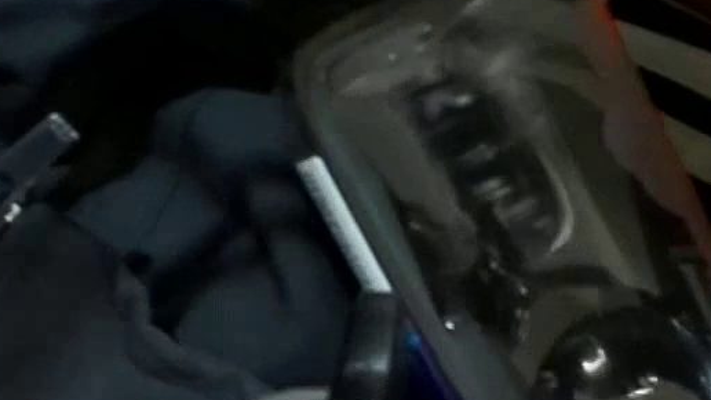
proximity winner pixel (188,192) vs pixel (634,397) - pixel (634,397)
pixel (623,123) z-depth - 179 mm
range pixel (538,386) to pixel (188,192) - 91 mm
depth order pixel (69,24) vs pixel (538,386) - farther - pixel (69,24)
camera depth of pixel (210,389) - 195 mm
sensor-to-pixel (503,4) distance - 181 mm
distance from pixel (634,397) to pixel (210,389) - 79 mm
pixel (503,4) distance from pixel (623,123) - 30 mm
